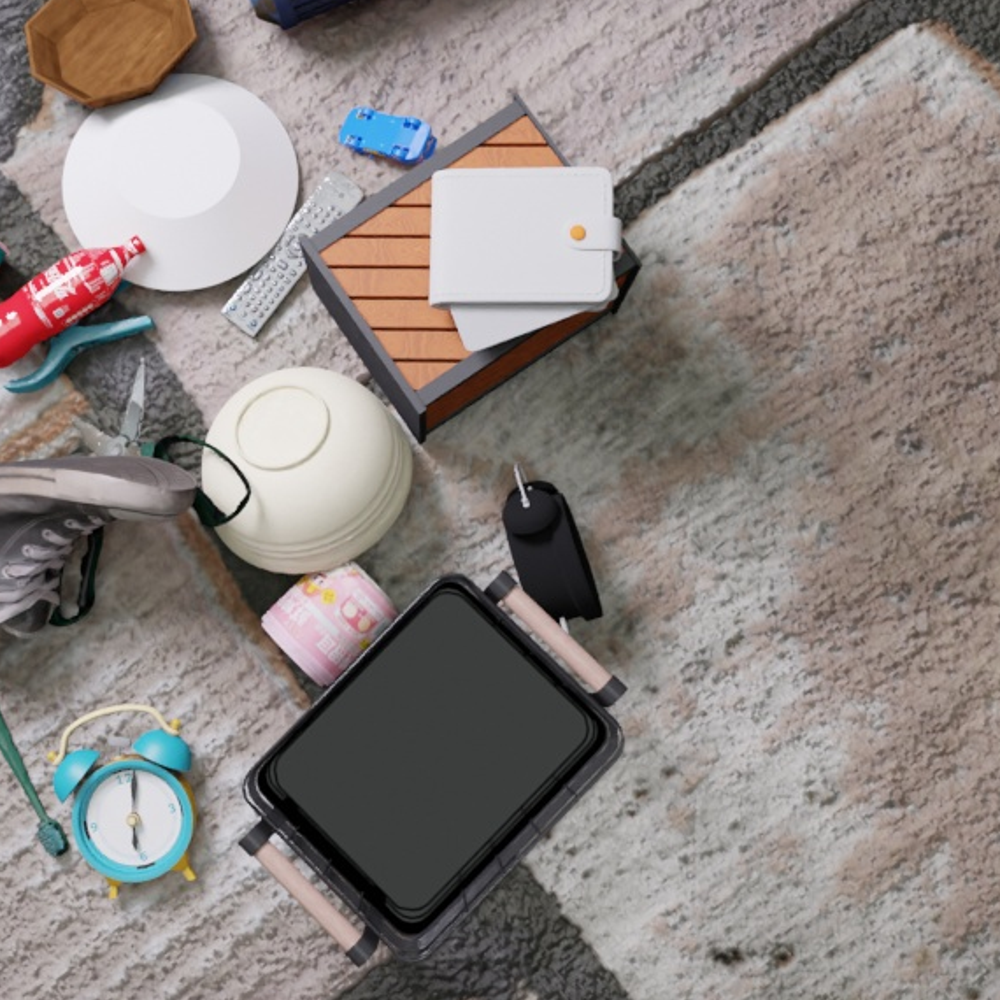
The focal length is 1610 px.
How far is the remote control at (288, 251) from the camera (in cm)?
118.0
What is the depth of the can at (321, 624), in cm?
111.5
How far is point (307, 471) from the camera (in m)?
1.063
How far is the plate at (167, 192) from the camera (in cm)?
117.1
